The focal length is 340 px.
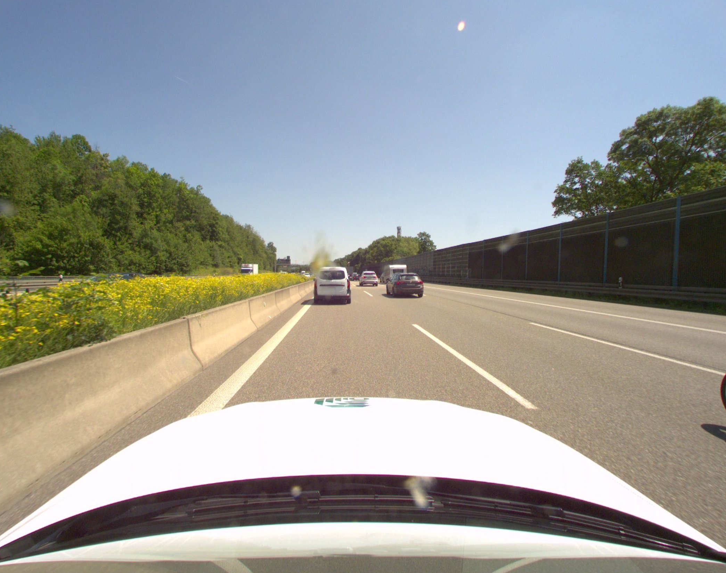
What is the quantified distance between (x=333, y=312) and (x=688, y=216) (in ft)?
53.8

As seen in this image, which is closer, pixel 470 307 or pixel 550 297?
pixel 470 307

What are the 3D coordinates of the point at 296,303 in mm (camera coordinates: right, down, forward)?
(-3363, 825, 16627)

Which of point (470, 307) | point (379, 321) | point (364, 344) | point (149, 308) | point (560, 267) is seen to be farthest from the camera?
point (560, 267)

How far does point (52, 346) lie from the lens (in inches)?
110

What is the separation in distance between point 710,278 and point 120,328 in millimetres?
20660

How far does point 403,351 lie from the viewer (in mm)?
6581

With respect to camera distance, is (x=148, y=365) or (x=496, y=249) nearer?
(x=148, y=365)

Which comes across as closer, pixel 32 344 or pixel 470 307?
pixel 32 344

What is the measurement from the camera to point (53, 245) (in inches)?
1297

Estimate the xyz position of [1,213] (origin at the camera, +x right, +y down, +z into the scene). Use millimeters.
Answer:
(-40833, -8079, 34462)

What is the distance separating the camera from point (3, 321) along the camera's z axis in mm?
2753

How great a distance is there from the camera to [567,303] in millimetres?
16981

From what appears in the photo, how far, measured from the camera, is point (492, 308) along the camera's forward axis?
1420cm

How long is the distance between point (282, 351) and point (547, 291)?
21.8m

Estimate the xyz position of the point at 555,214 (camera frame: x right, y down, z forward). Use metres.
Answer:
(28.22, -10.72, 52.13)

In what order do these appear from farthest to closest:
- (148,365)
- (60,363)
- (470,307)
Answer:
(470,307), (148,365), (60,363)

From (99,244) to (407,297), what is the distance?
114 ft

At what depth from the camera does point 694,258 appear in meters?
15.8

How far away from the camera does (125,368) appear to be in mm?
3489

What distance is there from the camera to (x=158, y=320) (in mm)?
4525

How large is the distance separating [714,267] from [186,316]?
1988 centimetres

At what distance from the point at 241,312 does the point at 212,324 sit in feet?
6.22
